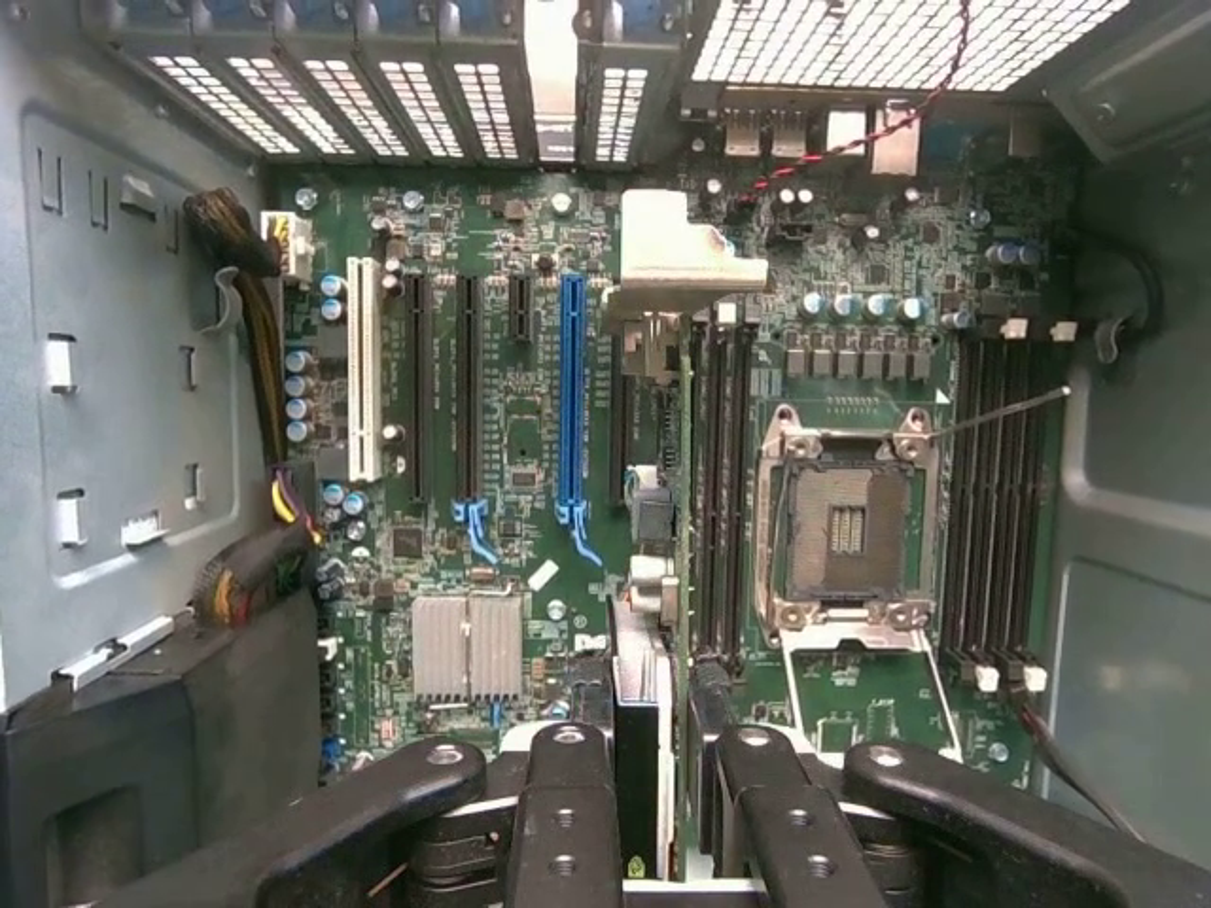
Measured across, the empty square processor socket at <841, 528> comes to 4.9 cm.
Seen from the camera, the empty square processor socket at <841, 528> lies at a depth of 31.1 cm.
